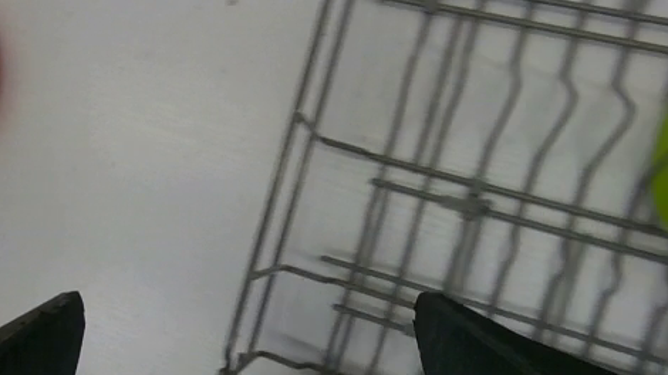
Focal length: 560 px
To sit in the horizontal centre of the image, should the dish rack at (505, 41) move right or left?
left
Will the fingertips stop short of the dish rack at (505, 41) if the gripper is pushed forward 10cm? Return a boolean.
true
